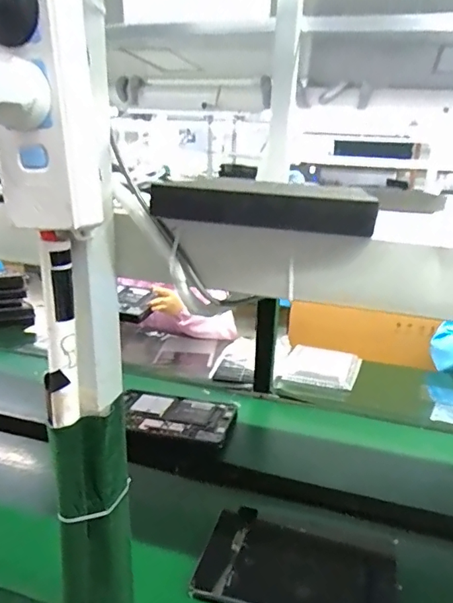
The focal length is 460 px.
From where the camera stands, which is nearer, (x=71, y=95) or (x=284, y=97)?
(x=71, y=95)

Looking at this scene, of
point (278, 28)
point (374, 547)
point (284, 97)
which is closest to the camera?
point (374, 547)

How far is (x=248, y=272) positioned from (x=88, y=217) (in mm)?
114

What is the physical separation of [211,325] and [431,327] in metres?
0.776

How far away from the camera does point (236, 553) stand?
0.580m

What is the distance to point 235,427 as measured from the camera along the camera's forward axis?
0.966 metres

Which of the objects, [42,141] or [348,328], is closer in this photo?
[42,141]

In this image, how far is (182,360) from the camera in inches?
53.06

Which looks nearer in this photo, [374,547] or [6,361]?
[374,547]

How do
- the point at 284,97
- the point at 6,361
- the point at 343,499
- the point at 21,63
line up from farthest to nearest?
the point at 6,361
the point at 284,97
the point at 343,499
the point at 21,63

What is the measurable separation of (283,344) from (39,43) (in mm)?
1171

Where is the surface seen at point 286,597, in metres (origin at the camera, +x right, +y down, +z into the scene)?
(0.073, 0.366, 0.528)

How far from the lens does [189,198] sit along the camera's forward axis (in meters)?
0.333

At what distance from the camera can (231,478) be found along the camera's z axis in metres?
0.799

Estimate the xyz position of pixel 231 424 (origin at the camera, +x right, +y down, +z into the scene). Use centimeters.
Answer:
(1.2, 26.3, 96.2)

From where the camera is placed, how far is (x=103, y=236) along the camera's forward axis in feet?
1.134

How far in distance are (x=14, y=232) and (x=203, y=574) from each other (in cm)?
46.3

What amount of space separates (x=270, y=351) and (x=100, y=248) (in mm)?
798

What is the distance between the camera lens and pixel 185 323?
59.28 inches

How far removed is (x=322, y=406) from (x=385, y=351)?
77.5cm

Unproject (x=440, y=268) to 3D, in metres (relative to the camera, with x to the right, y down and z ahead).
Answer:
(0.140, -0.021, 0.302)

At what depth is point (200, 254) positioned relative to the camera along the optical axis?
14.10 inches

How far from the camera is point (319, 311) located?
1.745 m
